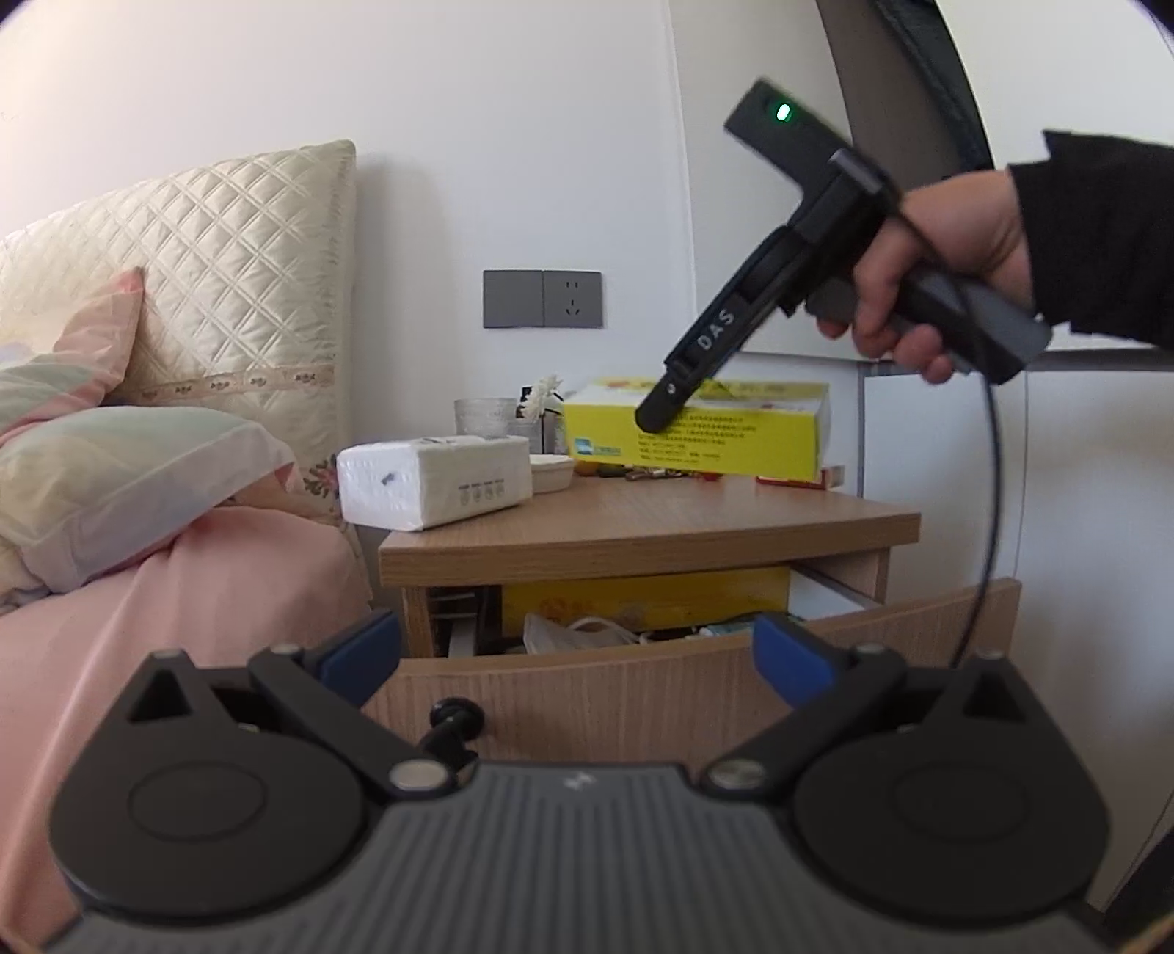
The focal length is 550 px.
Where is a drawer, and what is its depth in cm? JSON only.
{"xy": [682, 700], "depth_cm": 22.6}
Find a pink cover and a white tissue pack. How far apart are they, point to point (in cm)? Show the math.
Pink cover: at (246, 581), depth: about 33.2 cm
White tissue pack: at (430, 481), depth: about 34.4 cm
Gap in the image plane: about 15.9 cm
Depth gap = 34.4 - 33.2 = 1.2 cm
Straight-line distance = sqrt(gap in the image plane^2 + depth gap^2) = sqrt(15.9^2 + 1.2^2) = 15.9 cm
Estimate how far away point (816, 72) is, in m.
0.735
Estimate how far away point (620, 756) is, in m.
0.225
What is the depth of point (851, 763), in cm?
5.7
